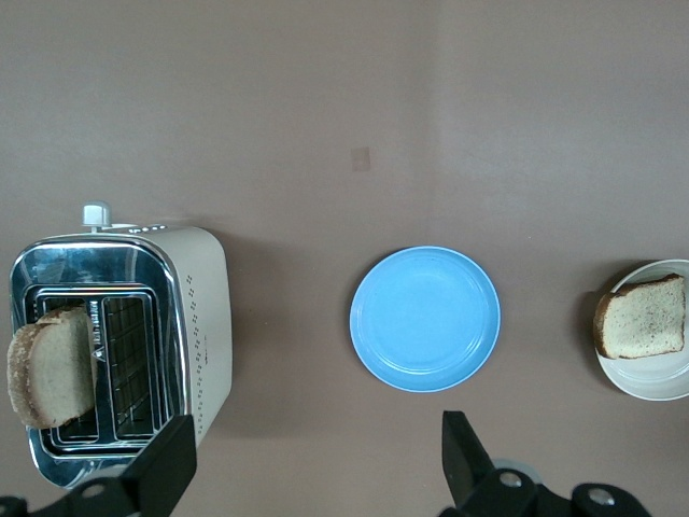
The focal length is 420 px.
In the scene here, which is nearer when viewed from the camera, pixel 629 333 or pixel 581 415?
pixel 629 333

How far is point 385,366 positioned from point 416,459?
0.505 ft

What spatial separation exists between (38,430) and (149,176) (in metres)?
0.306

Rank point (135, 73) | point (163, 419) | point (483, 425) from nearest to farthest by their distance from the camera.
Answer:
point (163, 419) < point (135, 73) < point (483, 425)

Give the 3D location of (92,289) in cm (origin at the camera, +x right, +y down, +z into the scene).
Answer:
(-22.7, 2.3, 36.7)

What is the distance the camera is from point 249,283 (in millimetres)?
555

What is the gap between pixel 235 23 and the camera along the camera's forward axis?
19.97 inches

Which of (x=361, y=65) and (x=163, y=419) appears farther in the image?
(x=361, y=65)

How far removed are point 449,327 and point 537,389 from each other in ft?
0.533

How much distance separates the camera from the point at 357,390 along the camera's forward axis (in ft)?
1.907

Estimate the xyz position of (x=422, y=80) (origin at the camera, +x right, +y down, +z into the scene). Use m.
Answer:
(0.094, -0.230, 0.523)

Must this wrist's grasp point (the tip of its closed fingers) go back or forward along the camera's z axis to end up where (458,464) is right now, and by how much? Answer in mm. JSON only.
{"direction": "back", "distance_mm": 37}

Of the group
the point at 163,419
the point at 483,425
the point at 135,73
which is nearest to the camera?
the point at 163,419

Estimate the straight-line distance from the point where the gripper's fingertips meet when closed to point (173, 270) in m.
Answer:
0.263

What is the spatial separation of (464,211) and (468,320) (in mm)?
145

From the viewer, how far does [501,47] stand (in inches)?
20.47

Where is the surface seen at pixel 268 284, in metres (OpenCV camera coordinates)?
(-0.106, 0.029, 0.556)

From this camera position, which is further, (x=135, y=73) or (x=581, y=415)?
(x=581, y=415)

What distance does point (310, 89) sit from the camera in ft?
1.710

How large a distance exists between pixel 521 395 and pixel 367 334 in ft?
0.790

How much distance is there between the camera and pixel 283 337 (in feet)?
1.861

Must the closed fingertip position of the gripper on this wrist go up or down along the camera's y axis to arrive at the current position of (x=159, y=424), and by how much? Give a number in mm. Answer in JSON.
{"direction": "down", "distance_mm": 89}

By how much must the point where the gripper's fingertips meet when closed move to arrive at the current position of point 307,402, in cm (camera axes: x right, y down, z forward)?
(-4.6, 13.2, 41.8)

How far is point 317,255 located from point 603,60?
1.451 feet

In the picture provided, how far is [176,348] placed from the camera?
1.244ft

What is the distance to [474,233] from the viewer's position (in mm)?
554

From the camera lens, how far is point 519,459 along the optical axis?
0.604m
